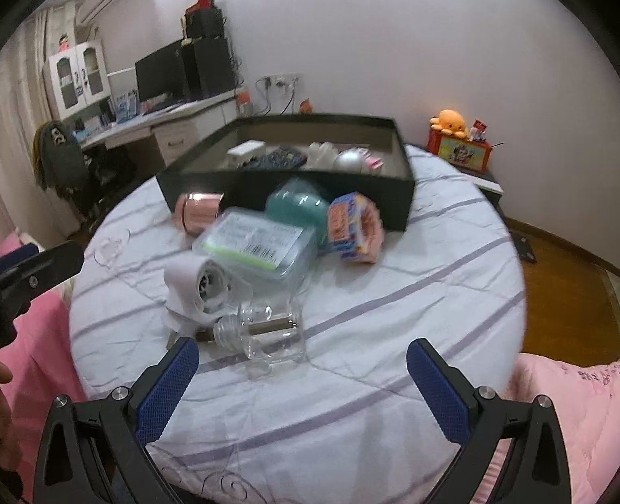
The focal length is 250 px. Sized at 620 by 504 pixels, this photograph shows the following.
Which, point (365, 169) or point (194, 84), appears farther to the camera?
point (194, 84)

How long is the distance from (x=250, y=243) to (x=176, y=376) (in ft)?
0.386

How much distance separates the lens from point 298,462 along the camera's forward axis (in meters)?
0.097

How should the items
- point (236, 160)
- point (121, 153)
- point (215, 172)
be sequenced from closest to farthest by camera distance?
point (215, 172)
point (236, 160)
point (121, 153)

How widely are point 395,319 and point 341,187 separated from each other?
119 millimetres

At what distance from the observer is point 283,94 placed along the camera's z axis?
127.6 cm

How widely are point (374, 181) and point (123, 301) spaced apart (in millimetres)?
249

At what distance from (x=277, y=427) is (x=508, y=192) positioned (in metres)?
1.795

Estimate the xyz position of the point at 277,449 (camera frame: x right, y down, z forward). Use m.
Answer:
(-0.017, 0.105, 0.102)

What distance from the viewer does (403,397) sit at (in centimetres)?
12.1

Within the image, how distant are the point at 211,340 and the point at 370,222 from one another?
0.486 feet

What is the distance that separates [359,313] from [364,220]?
0.240ft

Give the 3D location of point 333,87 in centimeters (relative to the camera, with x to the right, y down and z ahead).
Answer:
(13.9, -93.6, 119.4)

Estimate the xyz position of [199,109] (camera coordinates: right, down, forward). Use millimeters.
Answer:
(-528, -706, 987)

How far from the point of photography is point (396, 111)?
118.4 centimetres

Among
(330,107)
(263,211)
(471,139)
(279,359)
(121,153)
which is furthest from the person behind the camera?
(121,153)

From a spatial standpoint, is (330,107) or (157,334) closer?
(157,334)

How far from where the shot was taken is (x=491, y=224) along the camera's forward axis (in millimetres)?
238

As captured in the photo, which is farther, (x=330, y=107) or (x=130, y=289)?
(x=330, y=107)

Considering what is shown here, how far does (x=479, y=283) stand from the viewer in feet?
0.586

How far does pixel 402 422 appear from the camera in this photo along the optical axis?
0.359 feet

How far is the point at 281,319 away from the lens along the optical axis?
15.7 centimetres

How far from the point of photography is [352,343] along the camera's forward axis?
0.150 metres
